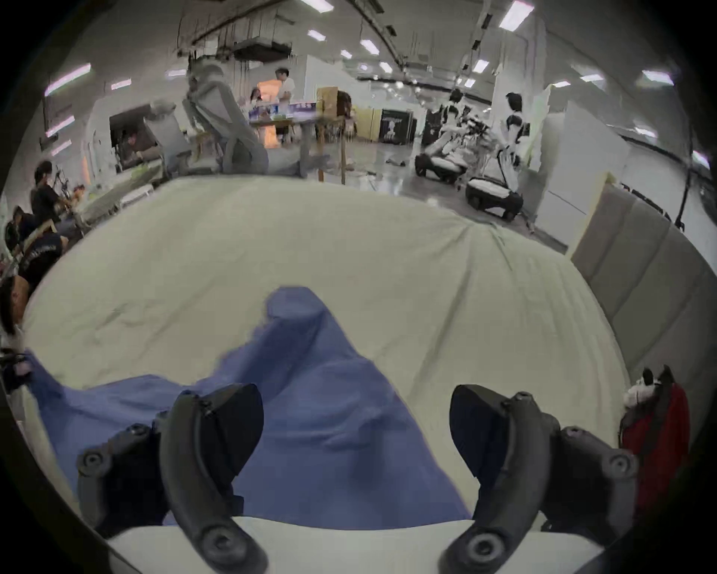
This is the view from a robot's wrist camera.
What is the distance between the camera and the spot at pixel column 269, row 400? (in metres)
0.178 metres.
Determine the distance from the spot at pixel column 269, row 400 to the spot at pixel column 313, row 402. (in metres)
0.046 metres.
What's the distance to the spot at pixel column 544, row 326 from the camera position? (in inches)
11.2 inches.
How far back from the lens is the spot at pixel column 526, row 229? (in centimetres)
203.7 centimetres.
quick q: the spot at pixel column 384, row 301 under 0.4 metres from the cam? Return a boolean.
True
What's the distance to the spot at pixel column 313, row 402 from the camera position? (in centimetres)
17.9 centimetres.
